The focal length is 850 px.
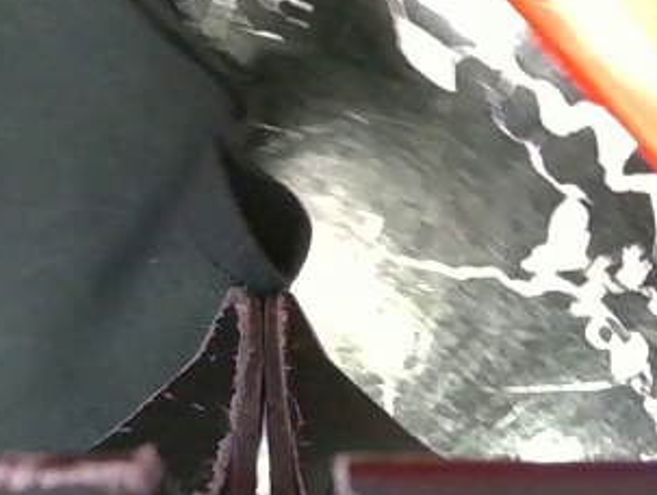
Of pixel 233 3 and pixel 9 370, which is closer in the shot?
pixel 233 3

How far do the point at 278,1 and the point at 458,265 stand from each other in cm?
7.2

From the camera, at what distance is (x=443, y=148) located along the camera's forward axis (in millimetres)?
183

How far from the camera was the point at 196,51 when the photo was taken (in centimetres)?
17.3

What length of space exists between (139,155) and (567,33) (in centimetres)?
10.7

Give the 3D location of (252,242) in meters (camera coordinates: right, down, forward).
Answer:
(-0.014, -0.001, 0.152)

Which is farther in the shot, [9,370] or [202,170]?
[9,370]

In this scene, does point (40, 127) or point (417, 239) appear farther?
point (417, 239)

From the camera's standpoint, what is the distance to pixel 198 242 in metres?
0.169

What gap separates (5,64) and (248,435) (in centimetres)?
11.5

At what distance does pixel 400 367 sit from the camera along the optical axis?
0.211 meters

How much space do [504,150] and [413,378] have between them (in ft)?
0.204

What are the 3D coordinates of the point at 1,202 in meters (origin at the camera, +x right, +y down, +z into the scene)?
(-0.071, -0.010, 0.178)

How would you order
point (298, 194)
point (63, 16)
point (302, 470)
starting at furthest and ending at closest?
point (298, 194) → point (63, 16) → point (302, 470)

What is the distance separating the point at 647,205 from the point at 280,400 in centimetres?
12.0

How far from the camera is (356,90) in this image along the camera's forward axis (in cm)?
17.7

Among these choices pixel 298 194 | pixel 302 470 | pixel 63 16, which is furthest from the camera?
pixel 298 194

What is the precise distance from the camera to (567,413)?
0.710 ft

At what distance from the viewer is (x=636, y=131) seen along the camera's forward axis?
9.8 cm

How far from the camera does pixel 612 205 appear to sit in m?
0.189

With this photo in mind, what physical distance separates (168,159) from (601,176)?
93 millimetres

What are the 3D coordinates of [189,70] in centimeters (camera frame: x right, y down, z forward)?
(-2.9, -3.7, 17.4)

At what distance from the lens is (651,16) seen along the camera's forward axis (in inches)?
3.58
